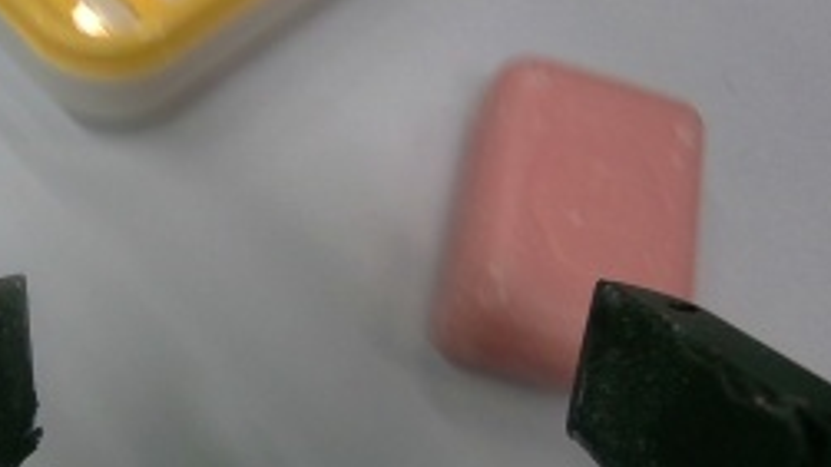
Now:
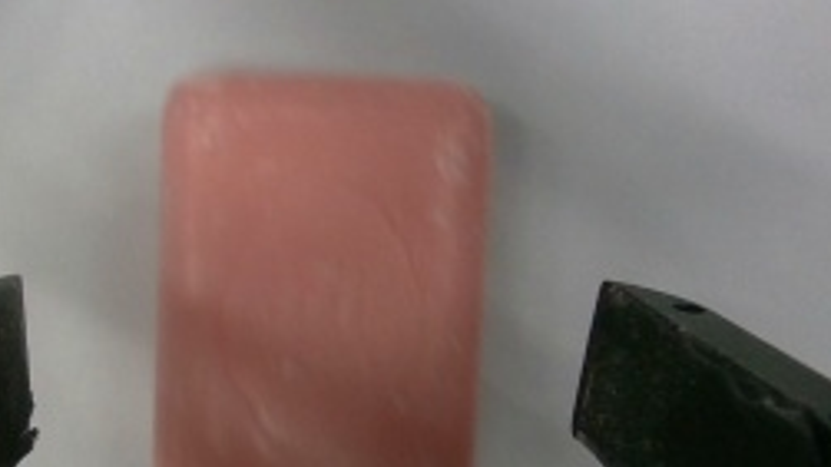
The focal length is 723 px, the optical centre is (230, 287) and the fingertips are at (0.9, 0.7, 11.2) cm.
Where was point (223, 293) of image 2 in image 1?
[533, 168]
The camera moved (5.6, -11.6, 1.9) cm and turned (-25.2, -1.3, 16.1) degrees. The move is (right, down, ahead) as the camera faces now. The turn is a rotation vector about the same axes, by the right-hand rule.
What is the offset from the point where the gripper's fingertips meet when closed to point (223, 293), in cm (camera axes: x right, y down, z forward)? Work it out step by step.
Same point in image 1: (533, 168)
Lens distortion: small
Without the rotation = (533, 168) rotated by (25.2, 1.3, -16.1) degrees = (518, -323)
Disparity in y = -323 - 293 = -616 px
Pixels from centre = -323 - 287 = -610 px
Depth = (focal length * move down - pixels from centre * move ahead) / disparity = (723 * (-11.6) - (-610) * 1.9) / (-616) = (-8386.8 - (-1159)) / (-616) = -7227.8 / (-616) = 11.7 cm
Right of the camera = (x - centre x) * depth / focal length = (223 - 230) * 11.7 / 723 = -0.1 cm
Down from the camera = (y - centre y) * depth / focal length = (293 - 287) * 11.7 / 723 = 0.1 cm
From the fingertips = (right, down, depth) - fingertips = (-0.1, 0.1, 11.7) - (0.9, 0.7, 11.2) = (-1.0, -0.6, 0.5) cm
Between the fingers? maybe
